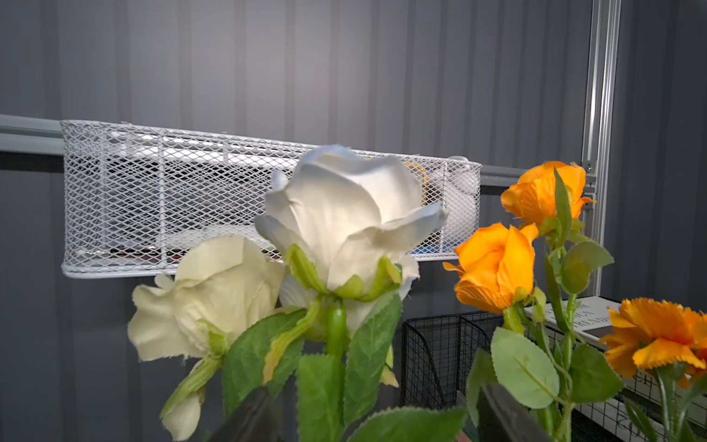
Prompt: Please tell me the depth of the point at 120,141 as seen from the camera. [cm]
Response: Around 27.1 centimetres.

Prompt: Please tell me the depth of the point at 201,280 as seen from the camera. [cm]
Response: Around 15.3 centimetres.

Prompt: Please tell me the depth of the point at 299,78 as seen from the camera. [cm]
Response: Around 39.6 centimetres.

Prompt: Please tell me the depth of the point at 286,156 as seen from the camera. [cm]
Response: Around 36.6 centimetres.

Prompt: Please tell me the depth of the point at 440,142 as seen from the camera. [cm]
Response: Around 47.0 centimetres.

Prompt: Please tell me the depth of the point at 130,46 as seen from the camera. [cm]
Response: Around 34.0 centimetres.

